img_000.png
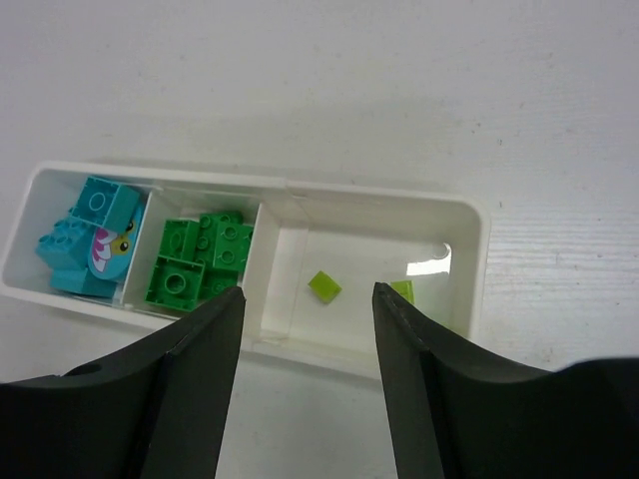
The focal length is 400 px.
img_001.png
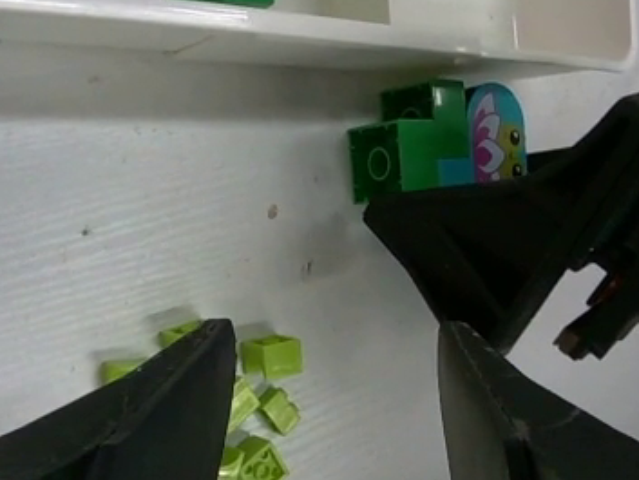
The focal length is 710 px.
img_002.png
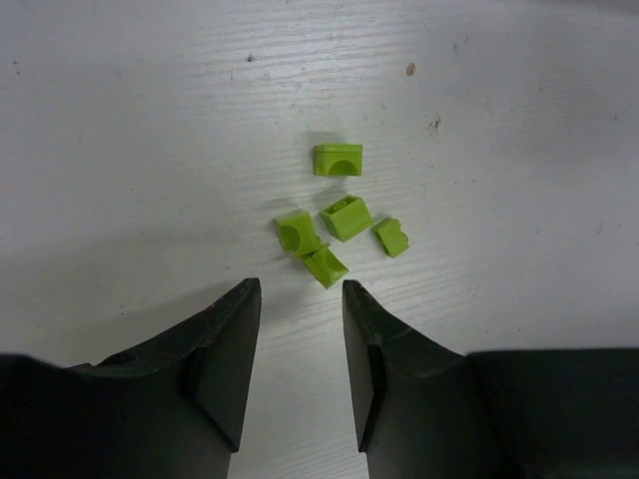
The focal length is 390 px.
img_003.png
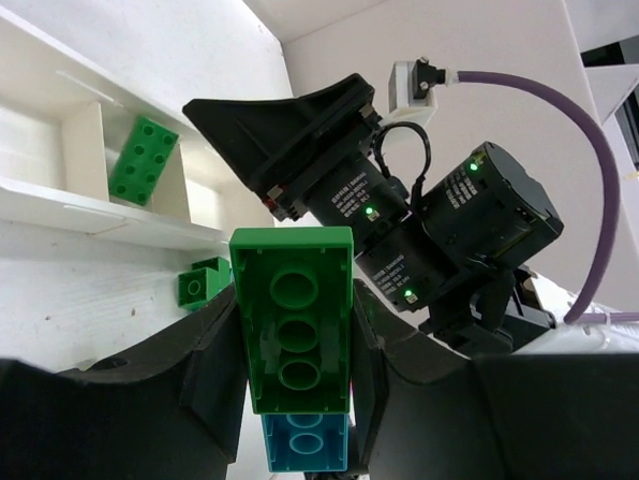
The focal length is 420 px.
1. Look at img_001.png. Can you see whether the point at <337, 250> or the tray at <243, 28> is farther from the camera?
point at <337, 250>
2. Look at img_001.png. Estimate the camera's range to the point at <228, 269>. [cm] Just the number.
25.9
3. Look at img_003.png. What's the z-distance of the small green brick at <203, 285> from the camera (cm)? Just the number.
37.4
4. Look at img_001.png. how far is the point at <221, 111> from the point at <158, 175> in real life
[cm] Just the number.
3.4
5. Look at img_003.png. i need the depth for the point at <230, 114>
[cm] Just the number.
27.7
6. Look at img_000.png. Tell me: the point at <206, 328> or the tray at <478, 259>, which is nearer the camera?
point at <206, 328>
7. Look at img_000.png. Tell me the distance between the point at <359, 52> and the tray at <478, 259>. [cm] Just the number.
20.1
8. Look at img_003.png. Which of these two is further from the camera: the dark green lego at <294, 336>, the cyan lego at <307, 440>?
cyan lego
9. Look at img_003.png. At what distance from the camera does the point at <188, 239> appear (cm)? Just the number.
34.5
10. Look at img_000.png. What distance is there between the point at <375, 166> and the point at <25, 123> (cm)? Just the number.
35.5
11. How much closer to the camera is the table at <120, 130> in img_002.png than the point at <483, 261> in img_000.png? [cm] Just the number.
4.7
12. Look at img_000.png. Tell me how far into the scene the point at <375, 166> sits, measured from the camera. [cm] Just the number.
28.3
